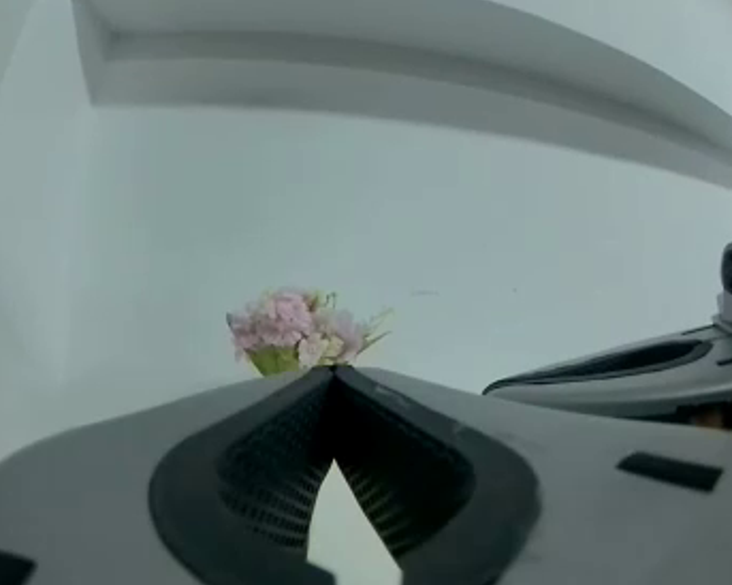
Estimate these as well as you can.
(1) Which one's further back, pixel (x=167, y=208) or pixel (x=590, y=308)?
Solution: pixel (x=590, y=308)
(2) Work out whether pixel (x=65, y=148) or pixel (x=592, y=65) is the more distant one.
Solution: pixel (x=592, y=65)
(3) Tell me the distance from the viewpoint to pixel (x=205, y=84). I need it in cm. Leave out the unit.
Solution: 40.2
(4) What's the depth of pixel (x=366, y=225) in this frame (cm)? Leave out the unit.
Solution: 48.1
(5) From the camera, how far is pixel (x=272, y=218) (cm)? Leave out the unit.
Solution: 44.8
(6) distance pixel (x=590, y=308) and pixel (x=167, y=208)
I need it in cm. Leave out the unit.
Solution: 77.3
